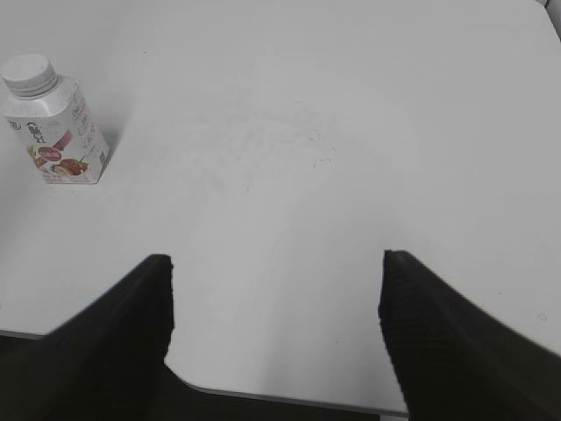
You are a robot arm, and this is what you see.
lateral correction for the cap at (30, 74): Left.
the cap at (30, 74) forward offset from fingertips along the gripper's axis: 272 millimetres.
